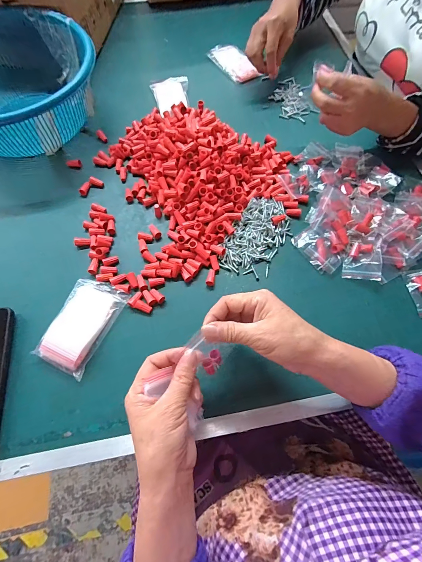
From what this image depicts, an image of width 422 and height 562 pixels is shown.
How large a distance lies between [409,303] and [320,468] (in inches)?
9.87

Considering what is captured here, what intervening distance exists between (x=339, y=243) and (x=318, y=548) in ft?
1.15

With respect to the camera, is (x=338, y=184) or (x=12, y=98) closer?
(x=338, y=184)

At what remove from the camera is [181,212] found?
0.42 m

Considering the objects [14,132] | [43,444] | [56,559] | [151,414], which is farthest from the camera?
[56,559]

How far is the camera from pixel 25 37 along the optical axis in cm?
51.2

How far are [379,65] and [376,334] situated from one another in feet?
1.76

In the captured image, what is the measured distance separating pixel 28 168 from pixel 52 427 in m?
0.41

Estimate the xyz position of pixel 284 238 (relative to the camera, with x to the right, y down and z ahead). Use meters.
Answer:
(0.112, -0.065, 0.428)

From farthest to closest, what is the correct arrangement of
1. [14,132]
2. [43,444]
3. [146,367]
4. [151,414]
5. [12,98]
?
[12,98] > [14,132] > [43,444] > [146,367] > [151,414]

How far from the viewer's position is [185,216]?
1.386 ft

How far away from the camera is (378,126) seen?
0.47 meters

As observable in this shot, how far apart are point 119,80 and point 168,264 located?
47.5cm

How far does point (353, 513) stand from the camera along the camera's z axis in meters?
0.27

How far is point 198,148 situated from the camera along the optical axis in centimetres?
42.9

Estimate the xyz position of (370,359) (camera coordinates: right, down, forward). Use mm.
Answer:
(152, 74, 267)

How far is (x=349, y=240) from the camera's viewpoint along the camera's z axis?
1.389ft

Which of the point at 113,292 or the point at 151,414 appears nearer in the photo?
the point at 151,414

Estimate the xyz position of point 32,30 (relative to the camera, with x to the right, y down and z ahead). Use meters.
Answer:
(-0.318, -0.447, 0.502)

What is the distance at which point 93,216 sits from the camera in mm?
427

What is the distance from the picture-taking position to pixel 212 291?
0.40 m

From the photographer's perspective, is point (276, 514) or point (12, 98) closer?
point (276, 514)

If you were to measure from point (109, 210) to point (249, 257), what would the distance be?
0.761ft
